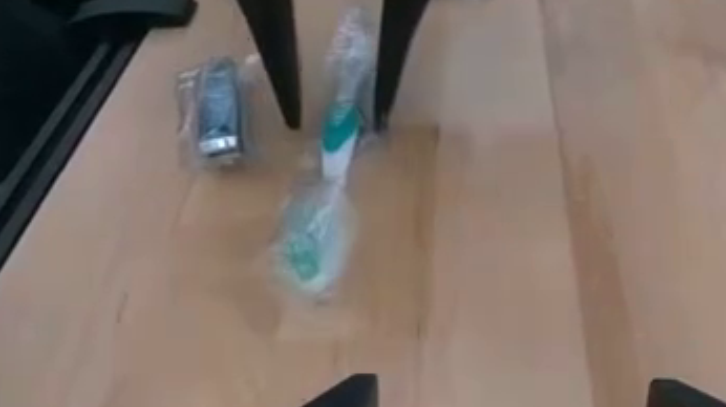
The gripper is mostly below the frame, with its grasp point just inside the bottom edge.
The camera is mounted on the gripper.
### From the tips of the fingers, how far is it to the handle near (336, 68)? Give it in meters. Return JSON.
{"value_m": 0.238}

